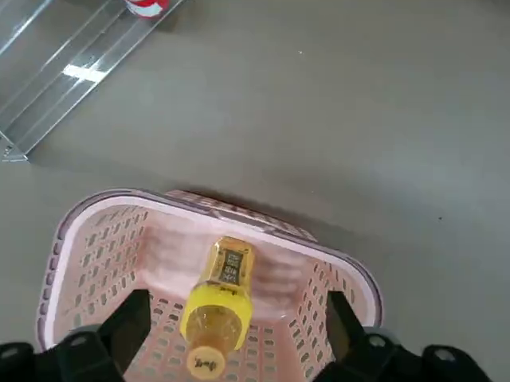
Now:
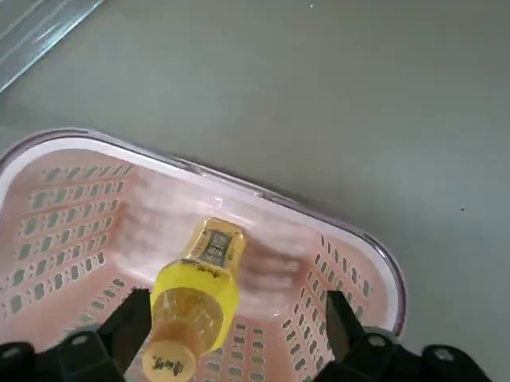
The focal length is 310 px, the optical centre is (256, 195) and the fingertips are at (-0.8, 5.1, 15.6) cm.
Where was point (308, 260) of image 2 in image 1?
[308, 269]
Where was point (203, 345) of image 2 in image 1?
[228, 348]
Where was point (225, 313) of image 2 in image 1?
[243, 322]
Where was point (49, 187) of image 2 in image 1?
[98, 229]
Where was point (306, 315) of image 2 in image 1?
[308, 316]
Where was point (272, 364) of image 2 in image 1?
[281, 358]
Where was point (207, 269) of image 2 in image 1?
[227, 288]
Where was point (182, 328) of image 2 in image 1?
[212, 336]
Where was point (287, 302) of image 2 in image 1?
[292, 305]
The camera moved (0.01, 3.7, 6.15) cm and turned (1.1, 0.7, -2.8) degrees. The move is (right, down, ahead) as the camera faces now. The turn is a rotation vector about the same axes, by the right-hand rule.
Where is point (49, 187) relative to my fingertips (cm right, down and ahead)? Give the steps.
Same point in image 1: (98, 229)
Lens distortion: small
With the camera's turn undone = (98, 229) rotated by (-1.1, -0.7, 2.8) degrees = (91, 227)
Shift in x = 91 - 49 = 42 px
Pixels from centre = 91 - 256 = -165 px
Depth = (focal length × move right - pixels from centre × move ahead) / shift = (310 × 0.01 - (-165) × 6.15) / 42 = (3.1 - (-1014.75)) / 42 = 1017.85 / 42 = 24.2 cm
Right of the camera ≈ -16.3 cm
Down from the camera ≈ -0.6 cm
From the fingertips = (right, down, depth) - fingertips = (-16.3, -0.6, 24.2) - (-0.8, 5.1, 15.6) = (-15.5, -5.7, 8.6) cm
Would the fingertips close on that exact spot? no
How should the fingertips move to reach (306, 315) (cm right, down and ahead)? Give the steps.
Same point in image 1: (308, 316)
Lens distortion: small
With the camera's turn undone = (308, 316) rotated by (-1.1, -0.7, 2.8) degrees = (298, 325)
Shift in y = 325 - 315 = 10 px
Pixels from centre = 325 - 195 = 130 px
Depth = (focal length × move down - pixels from centre × move ahead) / shift = (310 × 3.7 - 130 × 6.15) / 10 = (1147 - 799.5) / 10 = 347.5 / 10 = 34.8 cm
Right of the camera ≈ 5.7 cm
Down from the camera ≈ 13.6 cm
From the fingertips = (right, down, depth) - fingertips = (5.7, 13.6, 34.8) - (-0.8, 5.1, 15.6) = (6.5, 8.5, 19.2) cm
Would the fingertips close on that exact spot? no
